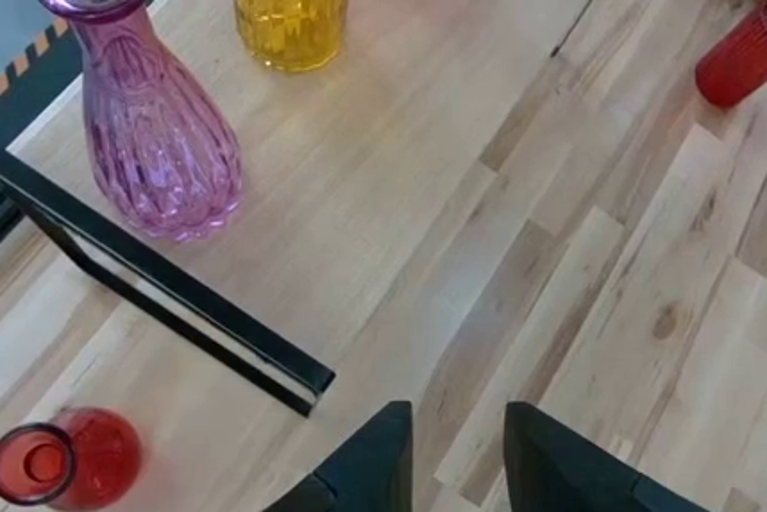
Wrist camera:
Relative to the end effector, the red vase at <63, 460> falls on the left.
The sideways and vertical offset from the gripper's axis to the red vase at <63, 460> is 0.201 meters left and 0.120 meters down.
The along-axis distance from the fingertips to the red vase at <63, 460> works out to 0.173 meters.
